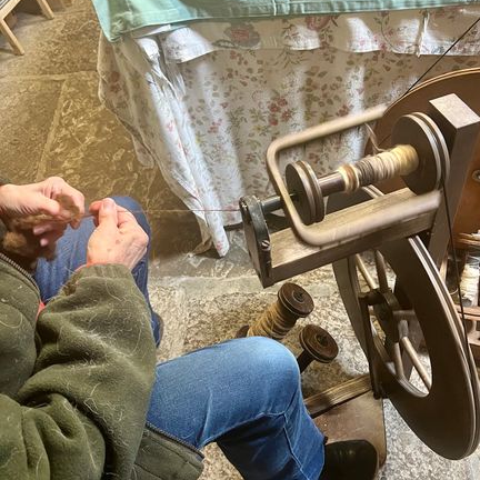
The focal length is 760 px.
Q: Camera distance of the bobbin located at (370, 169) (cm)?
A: 79.7 centimetres
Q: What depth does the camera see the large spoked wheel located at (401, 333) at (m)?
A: 1.030 metres
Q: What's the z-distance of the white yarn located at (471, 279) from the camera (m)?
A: 1.360 metres
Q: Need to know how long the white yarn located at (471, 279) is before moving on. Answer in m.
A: 0.096 metres
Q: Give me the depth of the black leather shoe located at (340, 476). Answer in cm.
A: 115.4 centimetres
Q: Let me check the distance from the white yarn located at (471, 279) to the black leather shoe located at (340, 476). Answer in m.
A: 0.433 metres
